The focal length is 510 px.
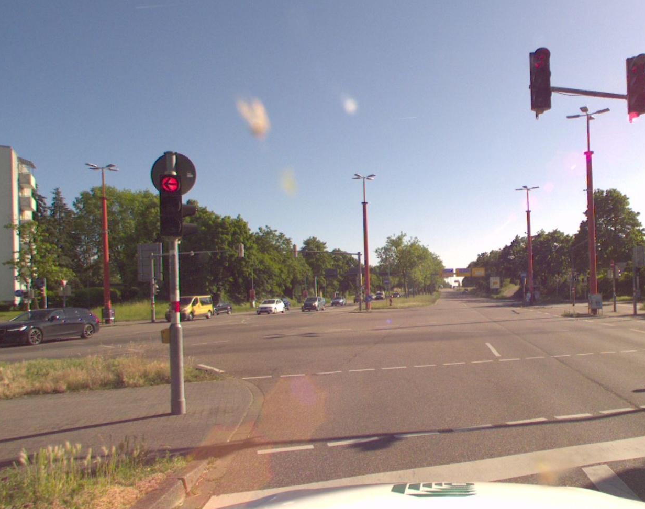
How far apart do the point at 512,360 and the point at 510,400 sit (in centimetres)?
420

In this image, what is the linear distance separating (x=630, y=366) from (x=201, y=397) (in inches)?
315

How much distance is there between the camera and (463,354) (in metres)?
12.1

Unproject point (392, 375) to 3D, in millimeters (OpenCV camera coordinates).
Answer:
(1408, 2318, 9585)

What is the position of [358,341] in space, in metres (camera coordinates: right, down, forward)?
(1.32, 2.84, 16.69)

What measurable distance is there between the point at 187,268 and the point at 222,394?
196 feet

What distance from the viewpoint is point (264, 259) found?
265 ft

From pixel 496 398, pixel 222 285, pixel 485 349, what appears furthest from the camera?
pixel 222 285

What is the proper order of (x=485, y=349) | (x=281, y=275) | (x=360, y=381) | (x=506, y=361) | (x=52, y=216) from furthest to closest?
(x=52, y=216) → (x=281, y=275) → (x=485, y=349) → (x=506, y=361) → (x=360, y=381)

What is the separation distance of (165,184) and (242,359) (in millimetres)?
6955

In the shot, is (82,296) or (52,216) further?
(52,216)

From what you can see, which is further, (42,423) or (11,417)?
(11,417)

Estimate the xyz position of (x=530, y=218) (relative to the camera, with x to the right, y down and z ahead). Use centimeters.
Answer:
(2263, -390, 5173)

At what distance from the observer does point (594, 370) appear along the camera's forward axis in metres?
8.86

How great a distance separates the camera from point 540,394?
276 inches

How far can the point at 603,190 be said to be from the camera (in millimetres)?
60475

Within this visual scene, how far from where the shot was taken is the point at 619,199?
58624 millimetres

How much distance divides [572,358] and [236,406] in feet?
24.5

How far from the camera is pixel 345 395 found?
784 centimetres

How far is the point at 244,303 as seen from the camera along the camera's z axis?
80346mm

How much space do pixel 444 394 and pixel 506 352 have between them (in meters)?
5.44

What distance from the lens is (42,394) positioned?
9824mm

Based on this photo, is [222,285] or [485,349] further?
[222,285]
